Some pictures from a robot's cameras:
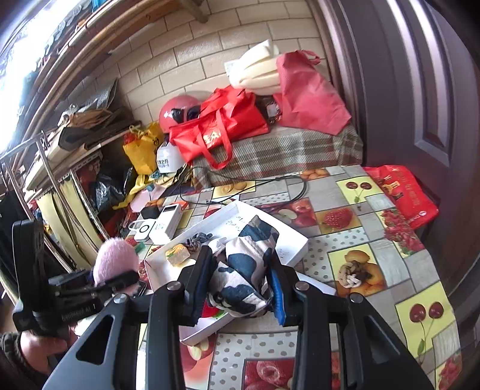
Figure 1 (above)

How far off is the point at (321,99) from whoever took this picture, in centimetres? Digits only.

53.6

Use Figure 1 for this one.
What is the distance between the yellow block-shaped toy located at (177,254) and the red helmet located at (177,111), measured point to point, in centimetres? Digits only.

66.7

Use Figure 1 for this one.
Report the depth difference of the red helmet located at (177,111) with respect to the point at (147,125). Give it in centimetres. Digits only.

-25.6

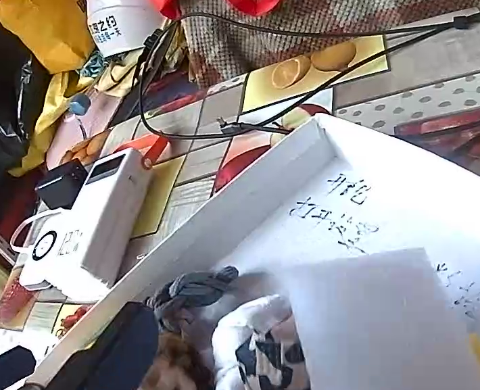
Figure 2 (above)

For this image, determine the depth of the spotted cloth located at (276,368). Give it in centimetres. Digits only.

13.5

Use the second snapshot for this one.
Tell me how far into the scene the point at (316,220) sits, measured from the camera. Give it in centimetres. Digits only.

26.5

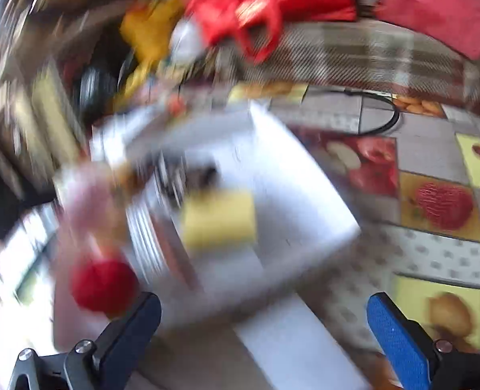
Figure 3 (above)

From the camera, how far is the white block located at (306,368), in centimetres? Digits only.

12.5

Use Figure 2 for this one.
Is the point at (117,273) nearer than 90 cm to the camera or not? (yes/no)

Yes.

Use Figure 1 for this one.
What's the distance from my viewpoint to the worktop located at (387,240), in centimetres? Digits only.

29.5

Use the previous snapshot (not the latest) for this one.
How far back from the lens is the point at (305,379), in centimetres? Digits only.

13.1

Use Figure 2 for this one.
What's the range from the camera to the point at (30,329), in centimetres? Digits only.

36.5

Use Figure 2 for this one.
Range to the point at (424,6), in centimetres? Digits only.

44.3

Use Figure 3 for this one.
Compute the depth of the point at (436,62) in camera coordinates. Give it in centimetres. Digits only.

31.6

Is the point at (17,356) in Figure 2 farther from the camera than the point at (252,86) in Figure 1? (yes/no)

No.

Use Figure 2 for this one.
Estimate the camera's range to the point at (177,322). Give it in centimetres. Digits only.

23.5

